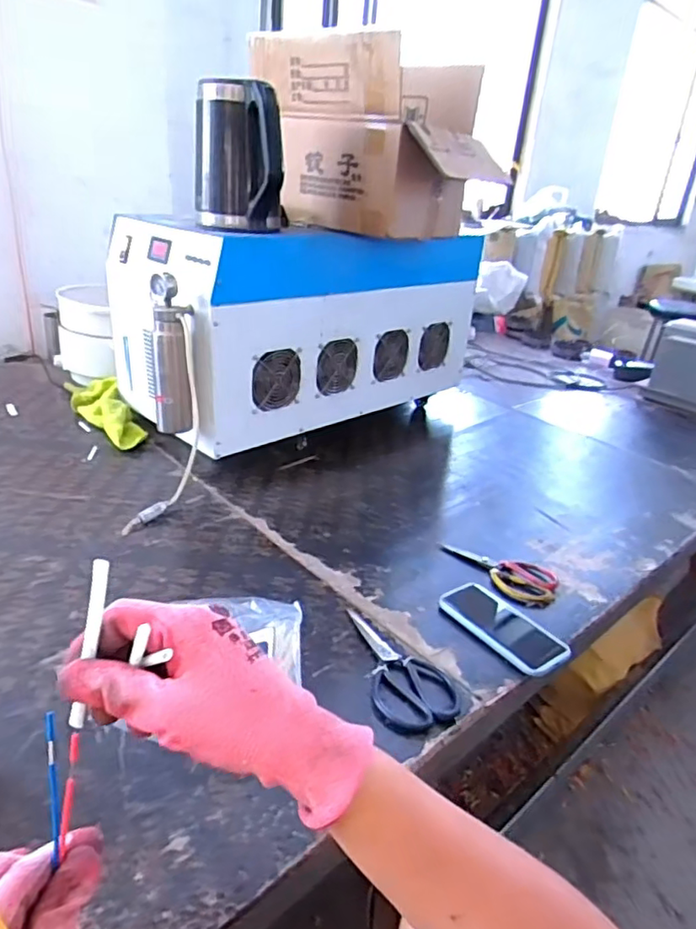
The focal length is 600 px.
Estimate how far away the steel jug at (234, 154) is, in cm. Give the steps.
Opposite edges: (239, 78), (239, 230)
Actual size ≈ 24.6 cm
Apparent size = 230 − 78 = 152 px
Distance from the camera = focal length × actual size / apparent size = 600 × 24.6 / 152 = 97.1 cm
